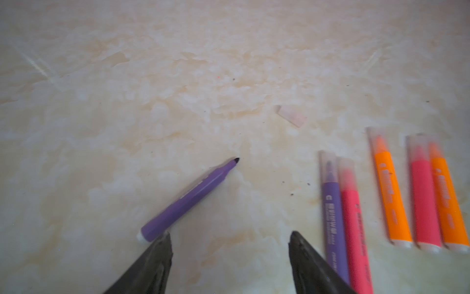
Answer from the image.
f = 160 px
remaining end effector advance to the purple pen at (160, 223) (m):
0.05
left-right and up-down from the tool axis to the pink-red pen at (356, 248) (m; use signs: + is right and down):
[0.12, 0.07]
required lateral move for the orange pen at (397, 223):
right
remaining stroke from fingertips to the pink-red pen at (356, 248) (m):
0.04
